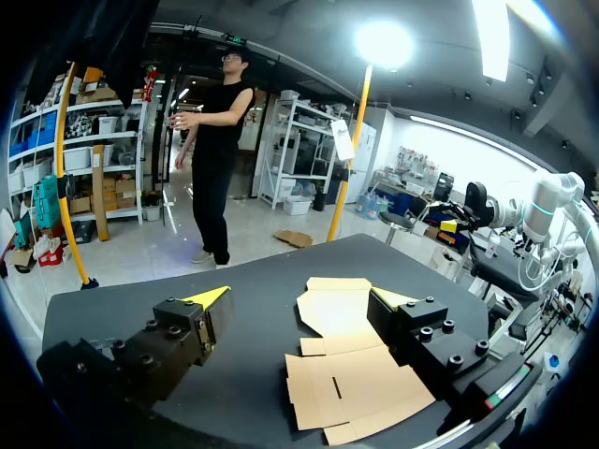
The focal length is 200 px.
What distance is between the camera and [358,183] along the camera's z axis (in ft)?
14.522

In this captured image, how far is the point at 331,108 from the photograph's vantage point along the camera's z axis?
10.618ft

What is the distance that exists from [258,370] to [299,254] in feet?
1.272

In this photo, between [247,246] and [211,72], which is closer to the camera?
[247,246]

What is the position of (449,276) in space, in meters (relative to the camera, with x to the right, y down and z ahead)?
(1.715, 0.657, 1.743)

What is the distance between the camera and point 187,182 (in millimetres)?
3603

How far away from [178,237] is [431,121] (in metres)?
5.318

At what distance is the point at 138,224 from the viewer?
176.2 centimetres

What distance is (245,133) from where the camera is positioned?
3.232m

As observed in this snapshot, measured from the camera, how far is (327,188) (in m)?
3.753

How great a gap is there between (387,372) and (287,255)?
1.370 ft

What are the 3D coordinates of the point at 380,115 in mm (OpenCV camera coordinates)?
(1974, -2601, 4162)

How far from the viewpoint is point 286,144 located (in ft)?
9.306

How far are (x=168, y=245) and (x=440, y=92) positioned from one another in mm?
5192

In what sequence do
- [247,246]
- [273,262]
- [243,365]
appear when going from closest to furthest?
1. [243,365]
2. [273,262]
3. [247,246]

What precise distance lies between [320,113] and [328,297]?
3178mm

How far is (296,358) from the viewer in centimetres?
26.8

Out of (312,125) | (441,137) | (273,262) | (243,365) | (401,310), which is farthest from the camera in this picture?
(441,137)

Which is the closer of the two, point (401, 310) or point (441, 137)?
point (401, 310)

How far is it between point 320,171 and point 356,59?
2278 millimetres

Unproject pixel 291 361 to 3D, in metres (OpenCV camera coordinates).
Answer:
(-0.016, 0.230, 0.261)

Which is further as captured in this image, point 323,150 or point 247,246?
point 323,150

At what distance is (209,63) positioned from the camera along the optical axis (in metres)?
2.337
